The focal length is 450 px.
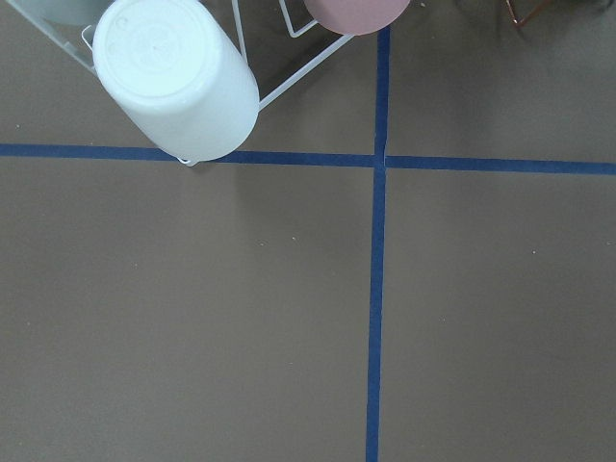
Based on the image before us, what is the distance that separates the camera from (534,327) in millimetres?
356

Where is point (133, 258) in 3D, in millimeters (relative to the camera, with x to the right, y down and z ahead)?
(-138, 20, 354)

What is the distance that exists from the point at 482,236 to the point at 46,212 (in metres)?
0.346

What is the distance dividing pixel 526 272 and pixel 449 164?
0.106 meters

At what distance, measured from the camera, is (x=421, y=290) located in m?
0.355

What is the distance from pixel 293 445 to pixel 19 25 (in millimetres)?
398

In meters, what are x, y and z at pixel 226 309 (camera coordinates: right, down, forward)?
(-0.065, 0.060, 0.354)

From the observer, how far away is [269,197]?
0.355 m

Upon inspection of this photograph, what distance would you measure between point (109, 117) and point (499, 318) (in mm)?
347

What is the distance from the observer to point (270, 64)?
1.166 feet

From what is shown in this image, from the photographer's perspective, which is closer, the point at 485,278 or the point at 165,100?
the point at 165,100

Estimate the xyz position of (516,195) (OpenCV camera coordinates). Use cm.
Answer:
(16.5, -3.0, 35.6)

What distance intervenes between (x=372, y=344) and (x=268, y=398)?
0.307 feet

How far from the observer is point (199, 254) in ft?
1.163

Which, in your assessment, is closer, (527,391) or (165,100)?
(165,100)

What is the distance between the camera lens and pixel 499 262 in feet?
1.168

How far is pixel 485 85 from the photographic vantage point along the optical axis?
35.7 cm

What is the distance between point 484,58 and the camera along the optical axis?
1.171ft

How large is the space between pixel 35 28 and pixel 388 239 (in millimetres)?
328

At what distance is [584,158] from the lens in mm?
357

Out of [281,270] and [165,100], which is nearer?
[165,100]
